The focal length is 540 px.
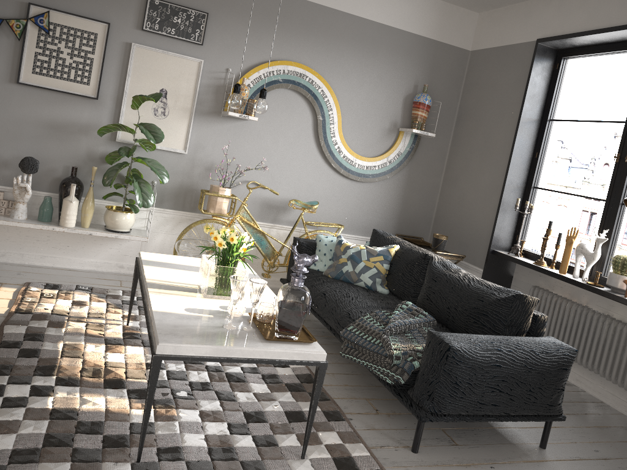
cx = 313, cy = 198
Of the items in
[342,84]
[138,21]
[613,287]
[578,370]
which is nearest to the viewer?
[613,287]

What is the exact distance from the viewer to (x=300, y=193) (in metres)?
5.06

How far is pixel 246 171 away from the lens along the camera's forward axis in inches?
184

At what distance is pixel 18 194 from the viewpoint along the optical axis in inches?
160

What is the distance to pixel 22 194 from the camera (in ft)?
13.3

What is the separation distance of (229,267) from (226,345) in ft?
2.00

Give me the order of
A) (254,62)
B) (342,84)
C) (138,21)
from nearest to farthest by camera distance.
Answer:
(138,21), (254,62), (342,84)

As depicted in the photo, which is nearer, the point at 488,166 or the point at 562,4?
the point at 562,4

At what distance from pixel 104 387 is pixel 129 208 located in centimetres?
206

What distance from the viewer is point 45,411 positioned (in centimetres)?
232

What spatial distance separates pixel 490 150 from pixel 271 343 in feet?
11.1

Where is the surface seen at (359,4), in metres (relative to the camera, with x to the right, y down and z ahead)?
(0.42, -1.78, 4.98)

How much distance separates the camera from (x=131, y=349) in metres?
3.10

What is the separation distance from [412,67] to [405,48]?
0.20m

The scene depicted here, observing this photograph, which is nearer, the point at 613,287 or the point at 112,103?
the point at 613,287

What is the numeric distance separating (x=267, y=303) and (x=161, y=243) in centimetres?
239

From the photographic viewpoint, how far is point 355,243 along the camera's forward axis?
210 inches

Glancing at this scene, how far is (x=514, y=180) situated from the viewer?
468 cm

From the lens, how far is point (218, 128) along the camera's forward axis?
4706 millimetres

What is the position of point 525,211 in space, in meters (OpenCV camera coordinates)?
(1.79, 0.11, 4.57)

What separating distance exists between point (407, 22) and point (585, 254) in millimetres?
2657

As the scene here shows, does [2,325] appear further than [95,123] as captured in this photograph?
No

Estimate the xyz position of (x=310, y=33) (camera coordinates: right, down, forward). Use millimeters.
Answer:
(-30, -1477, 4858)
